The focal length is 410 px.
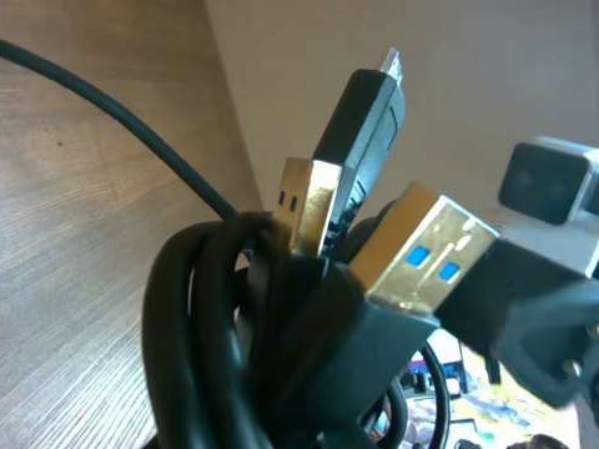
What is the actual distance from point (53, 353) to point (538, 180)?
37.8cm

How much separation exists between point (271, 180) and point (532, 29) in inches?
21.62

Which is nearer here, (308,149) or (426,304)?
(426,304)

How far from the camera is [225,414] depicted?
64 millimetres

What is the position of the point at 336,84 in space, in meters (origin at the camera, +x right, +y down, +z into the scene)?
(0.071, -0.279, 0.812)

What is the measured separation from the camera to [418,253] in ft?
0.27

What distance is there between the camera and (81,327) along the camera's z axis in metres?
0.36

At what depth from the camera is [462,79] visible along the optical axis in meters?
0.78

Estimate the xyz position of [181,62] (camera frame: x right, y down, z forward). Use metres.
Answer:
(-0.194, -0.265, 0.647)

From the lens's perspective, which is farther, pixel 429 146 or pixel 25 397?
pixel 429 146

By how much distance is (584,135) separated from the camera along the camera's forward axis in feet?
2.53

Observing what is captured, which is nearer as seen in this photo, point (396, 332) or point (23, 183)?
point (396, 332)

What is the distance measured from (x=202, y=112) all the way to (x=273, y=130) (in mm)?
200

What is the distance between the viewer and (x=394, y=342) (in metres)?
0.09

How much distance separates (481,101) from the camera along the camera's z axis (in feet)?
2.57

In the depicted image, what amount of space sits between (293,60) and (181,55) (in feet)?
0.81

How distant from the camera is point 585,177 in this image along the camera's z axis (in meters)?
0.23
